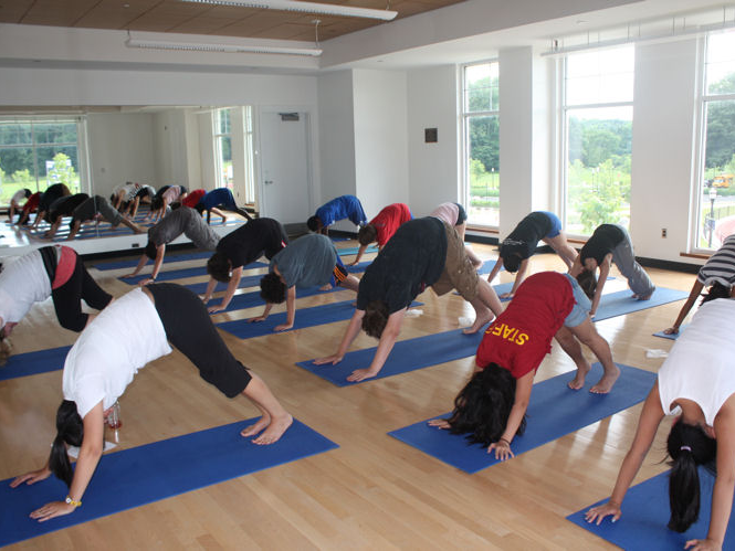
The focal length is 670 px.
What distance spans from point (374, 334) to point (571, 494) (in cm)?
125

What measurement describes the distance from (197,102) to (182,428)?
6.80 meters

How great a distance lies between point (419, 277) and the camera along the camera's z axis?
393 cm

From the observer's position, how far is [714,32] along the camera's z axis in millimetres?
6079

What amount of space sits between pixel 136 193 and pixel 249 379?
663 cm

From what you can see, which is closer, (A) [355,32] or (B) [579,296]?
(B) [579,296]

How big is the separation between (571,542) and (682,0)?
4.91 metres

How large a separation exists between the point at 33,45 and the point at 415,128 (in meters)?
5.25

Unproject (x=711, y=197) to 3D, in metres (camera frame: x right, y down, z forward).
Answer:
(3.64, -0.83, 6.97)

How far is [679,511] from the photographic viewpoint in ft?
6.90

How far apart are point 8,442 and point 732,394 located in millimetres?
3294

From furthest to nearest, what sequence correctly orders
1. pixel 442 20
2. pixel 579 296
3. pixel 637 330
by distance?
pixel 442 20
pixel 637 330
pixel 579 296

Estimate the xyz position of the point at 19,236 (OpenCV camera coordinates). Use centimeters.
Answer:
(-431, -48, 838)

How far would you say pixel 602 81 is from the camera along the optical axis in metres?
7.81

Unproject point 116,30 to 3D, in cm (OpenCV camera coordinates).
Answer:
(-296, -290, 796)

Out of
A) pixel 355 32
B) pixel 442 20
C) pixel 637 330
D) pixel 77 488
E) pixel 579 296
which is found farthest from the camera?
pixel 355 32

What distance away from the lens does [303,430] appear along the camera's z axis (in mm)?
3404

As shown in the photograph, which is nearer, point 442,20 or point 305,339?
point 305,339

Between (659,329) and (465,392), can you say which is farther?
(659,329)

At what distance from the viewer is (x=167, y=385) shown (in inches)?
165

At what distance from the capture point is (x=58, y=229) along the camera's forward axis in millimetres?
8787

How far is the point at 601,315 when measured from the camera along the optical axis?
542 cm

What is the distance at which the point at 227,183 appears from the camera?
9.52 meters
